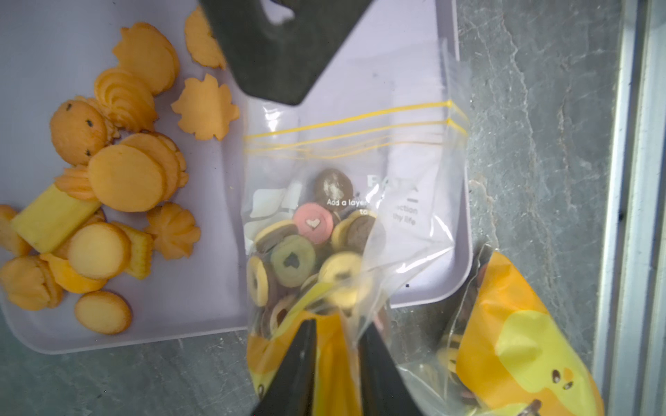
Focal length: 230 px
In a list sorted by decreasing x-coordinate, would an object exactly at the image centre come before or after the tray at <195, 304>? before
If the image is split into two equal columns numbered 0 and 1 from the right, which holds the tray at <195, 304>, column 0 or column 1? column 1
